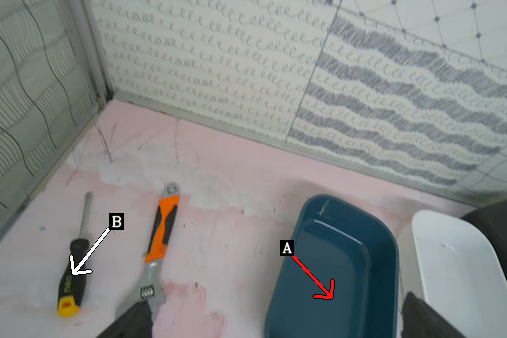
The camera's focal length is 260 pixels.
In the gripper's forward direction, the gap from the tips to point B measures 6.7 inches.
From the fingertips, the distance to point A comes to 13.5 inches.
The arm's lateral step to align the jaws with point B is 9.9 inches left.
